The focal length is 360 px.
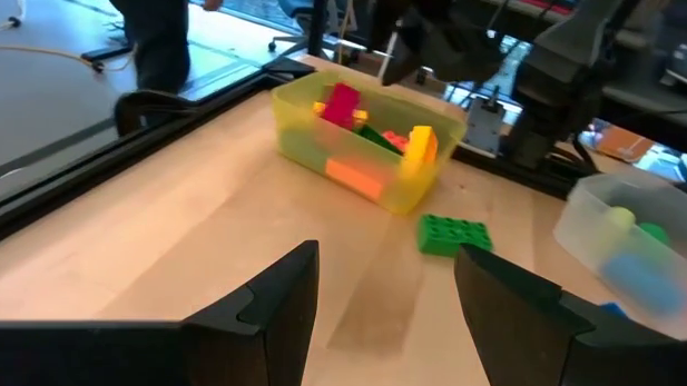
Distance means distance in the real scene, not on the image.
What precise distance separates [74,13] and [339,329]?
3.682 meters

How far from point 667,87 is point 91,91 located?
8.231 ft

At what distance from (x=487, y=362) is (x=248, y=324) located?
0.195ft

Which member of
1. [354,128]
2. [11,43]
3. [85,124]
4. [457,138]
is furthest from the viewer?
[11,43]

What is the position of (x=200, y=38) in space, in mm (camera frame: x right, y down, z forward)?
(-1165, -1263, 2946)

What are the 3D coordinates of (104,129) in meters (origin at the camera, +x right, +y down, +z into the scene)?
(-1.204, -0.318, 1.807)

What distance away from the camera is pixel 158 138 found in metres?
0.365

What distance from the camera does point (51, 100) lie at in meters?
1.917

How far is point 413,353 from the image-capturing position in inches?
9.76

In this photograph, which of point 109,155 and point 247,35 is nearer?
point 109,155

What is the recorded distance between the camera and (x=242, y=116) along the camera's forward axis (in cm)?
44.8

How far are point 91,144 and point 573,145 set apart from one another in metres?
1.945

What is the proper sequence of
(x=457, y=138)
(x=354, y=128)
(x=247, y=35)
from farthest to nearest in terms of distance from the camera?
(x=247, y=35), (x=354, y=128), (x=457, y=138)

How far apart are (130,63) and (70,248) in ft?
8.632

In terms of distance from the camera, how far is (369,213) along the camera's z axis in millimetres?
353

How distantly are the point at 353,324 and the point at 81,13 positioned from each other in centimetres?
368.5

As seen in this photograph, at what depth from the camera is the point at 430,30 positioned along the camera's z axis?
0.265m

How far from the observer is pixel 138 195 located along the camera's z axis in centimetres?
31.6

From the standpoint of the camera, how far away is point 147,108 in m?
0.378

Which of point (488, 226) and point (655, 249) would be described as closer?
point (655, 249)

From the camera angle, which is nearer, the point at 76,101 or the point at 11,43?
the point at 76,101

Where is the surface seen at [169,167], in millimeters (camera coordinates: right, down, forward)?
(-170, -25, 352)

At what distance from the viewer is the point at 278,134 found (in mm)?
386
